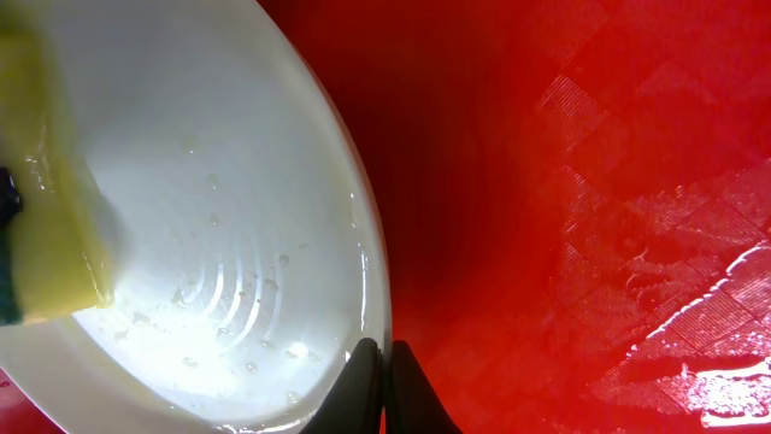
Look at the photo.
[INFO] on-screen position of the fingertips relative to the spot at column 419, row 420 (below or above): above
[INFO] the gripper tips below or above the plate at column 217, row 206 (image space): below
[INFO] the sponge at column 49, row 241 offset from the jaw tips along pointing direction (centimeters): 4.5
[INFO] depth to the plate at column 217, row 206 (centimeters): 11.5
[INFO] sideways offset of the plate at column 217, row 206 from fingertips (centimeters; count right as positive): -4.9
